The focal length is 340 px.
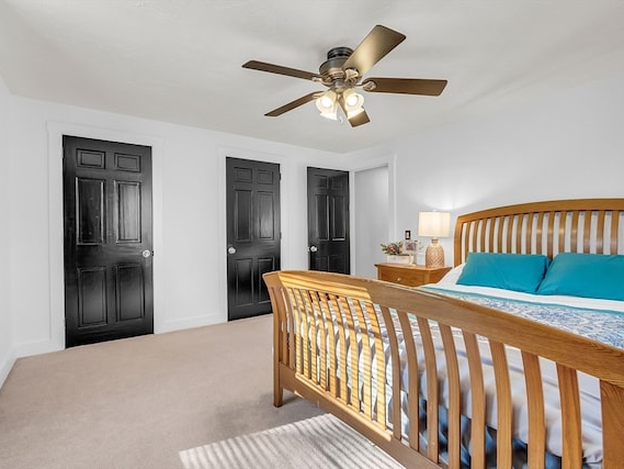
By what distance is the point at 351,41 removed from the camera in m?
2.16

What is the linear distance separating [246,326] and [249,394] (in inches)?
69.0

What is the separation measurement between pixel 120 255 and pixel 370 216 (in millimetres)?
3934

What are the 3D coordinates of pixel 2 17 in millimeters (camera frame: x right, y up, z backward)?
(-1750, 1227, -1892)

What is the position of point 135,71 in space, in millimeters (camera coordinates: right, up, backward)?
(-1352, 1240, -2586)

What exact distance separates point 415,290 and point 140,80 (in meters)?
2.74

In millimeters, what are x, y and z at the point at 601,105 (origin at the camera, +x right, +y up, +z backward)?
(2343, 1039, -2849)

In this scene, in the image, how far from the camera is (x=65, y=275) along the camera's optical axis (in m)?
3.30

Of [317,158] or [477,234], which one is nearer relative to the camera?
[477,234]

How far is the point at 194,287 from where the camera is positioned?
161 inches

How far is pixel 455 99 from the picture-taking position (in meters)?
3.19

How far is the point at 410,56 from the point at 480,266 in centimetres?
176

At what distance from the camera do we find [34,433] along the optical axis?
189 cm

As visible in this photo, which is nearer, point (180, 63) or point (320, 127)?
point (180, 63)

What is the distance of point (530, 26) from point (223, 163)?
327 centimetres

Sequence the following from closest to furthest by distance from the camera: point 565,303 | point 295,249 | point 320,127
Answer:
point 565,303, point 320,127, point 295,249

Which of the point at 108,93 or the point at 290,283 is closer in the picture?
the point at 290,283

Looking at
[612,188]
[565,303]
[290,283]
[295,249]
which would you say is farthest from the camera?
[295,249]

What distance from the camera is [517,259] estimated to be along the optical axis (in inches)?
112

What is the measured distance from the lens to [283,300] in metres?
2.06

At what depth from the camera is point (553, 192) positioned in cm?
312

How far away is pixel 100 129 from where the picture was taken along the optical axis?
346 cm

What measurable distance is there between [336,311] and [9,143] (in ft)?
11.1
